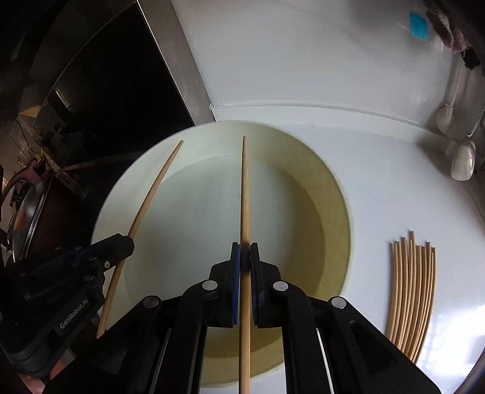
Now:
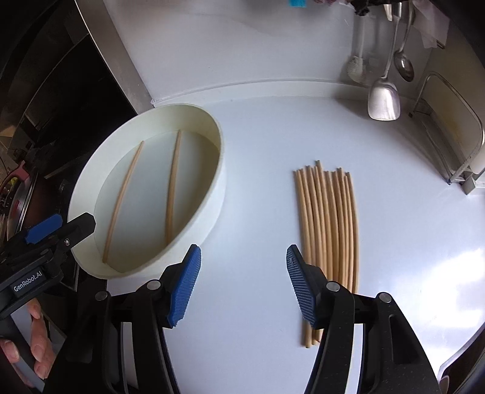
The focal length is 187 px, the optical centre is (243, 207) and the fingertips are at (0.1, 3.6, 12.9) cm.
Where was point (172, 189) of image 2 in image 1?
[245, 237]
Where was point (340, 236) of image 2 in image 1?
[418, 323]
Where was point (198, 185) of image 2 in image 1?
[286, 241]
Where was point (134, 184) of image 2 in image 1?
[188, 214]
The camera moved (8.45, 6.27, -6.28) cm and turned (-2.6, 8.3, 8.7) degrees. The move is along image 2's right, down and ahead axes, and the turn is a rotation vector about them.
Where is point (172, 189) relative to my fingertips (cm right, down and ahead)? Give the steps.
In image 1: (245, 237)
Lens distortion: too large to triangulate
Estimated depth ~ 25.1 cm
Right of the camera ~ -10.1 cm
Down from the camera ~ -2.5 cm
Offset = (right, down, depth) - fingertips = (-10.1, -2.5, 25.1) - (0.1, 3.6, 12.9) = (-10.2, -6.1, 12.2) cm
Between the fingers? no
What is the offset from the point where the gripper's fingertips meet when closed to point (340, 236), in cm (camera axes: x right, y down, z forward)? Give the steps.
In image 1: (418, 323)
Lens distortion: too large to triangulate
Estimated depth ~ 21.1 cm
Right of the camera ~ 12.2 cm
Down from the camera ~ 3.7 cm
Offset = (right, down, depth) - fingertips = (12.2, 3.7, 21.1) - (0.1, 3.6, 12.9) = (12.1, 0.1, 8.2) cm
Between the fingers? no
